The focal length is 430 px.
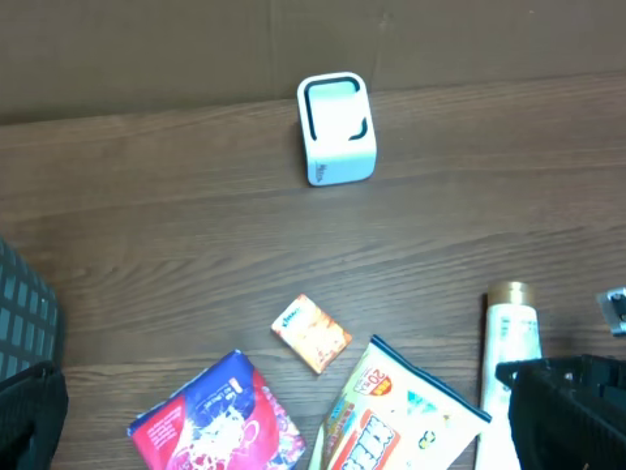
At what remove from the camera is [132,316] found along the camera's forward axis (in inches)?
19.40

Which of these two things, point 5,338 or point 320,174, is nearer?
point 5,338

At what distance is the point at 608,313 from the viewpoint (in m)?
0.389

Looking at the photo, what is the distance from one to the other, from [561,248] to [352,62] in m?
0.371

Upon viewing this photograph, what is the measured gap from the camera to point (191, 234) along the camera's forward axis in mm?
544

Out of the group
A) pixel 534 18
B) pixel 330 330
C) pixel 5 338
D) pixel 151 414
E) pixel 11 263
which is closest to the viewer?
pixel 5 338

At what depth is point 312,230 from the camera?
0.551 meters

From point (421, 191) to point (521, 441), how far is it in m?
0.515

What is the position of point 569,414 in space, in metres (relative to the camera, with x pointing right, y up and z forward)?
(0.043, -0.030, 0.073)

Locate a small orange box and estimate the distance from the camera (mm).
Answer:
[311,332], 469 mm

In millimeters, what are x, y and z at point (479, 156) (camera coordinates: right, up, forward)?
(231, 110, 611)

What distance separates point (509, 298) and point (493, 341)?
5.3 centimetres

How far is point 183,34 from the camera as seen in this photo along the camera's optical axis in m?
0.540

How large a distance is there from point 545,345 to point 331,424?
26.2cm

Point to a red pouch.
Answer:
(221, 418)

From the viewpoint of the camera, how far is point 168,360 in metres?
0.472

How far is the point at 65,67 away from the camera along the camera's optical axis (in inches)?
22.11

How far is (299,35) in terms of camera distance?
56.3cm

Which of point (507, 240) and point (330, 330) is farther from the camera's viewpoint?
point (507, 240)
